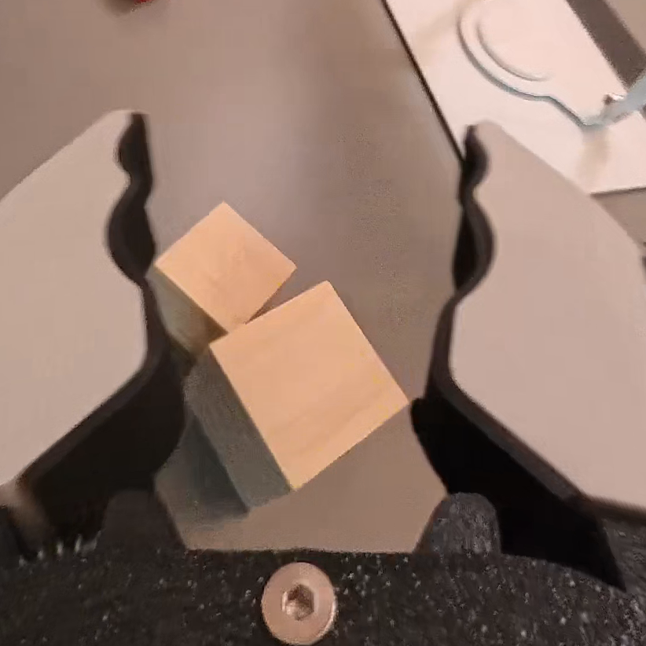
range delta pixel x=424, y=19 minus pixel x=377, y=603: 0.323m.
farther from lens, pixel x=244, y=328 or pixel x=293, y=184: Pixel x=293, y=184.
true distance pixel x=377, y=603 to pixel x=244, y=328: 0.162m.
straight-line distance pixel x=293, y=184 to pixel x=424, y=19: 0.171m.
